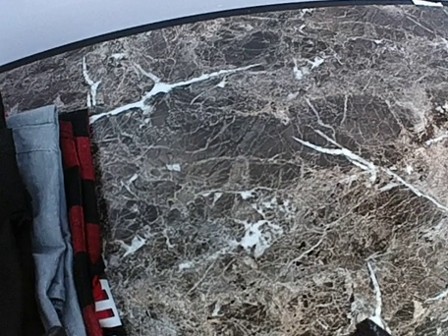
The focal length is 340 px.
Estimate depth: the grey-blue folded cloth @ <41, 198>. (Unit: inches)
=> 8.6 in.
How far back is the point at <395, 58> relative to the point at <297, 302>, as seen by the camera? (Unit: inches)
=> Around 4.3 in deeper.
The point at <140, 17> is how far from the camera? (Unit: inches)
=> Depth: 14.2 in.
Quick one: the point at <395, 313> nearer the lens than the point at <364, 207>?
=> yep
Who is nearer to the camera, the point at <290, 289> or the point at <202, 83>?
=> Looks like the point at <290, 289>.
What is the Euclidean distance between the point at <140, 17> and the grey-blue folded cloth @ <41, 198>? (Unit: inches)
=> Roughly 9.8 in in a straight line.
